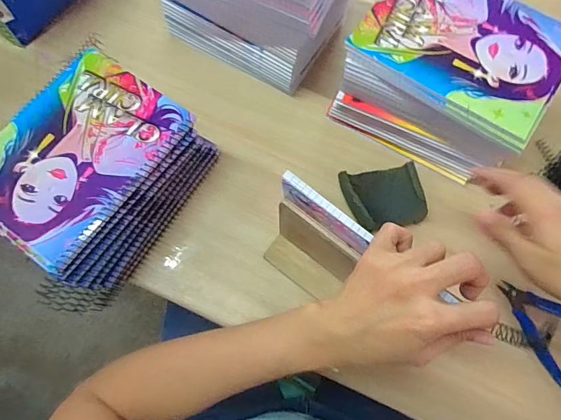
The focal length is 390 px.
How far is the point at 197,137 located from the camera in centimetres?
43.1

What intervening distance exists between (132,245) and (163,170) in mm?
90

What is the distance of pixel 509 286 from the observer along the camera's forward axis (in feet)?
1.42

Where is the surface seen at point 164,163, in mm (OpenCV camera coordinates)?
(-119, -48, 408)

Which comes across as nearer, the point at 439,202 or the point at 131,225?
the point at 131,225

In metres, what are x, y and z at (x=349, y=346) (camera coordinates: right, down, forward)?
(0.051, 0.101, 0.280)

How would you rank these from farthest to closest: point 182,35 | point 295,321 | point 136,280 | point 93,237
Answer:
point 182,35 → point 136,280 → point 93,237 → point 295,321

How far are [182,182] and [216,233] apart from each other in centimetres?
7.2

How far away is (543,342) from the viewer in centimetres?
41.3

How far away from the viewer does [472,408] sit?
1.394 ft

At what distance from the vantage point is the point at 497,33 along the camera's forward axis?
393 millimetres

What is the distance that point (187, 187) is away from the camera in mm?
465

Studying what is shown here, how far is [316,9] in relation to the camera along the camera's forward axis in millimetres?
388

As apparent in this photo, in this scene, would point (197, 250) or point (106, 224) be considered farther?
point (197, 250)

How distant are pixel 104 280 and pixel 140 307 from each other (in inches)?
40.82

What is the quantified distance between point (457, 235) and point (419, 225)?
4.4cm

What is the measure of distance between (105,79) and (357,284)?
0.34 metres

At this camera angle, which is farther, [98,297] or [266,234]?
[266,234]

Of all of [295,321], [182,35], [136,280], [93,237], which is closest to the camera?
[295,321]

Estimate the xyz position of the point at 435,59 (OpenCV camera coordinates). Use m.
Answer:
(0.155, -0.150, 0.382)

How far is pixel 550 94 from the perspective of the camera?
1.222 ft

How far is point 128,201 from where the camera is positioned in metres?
0.39
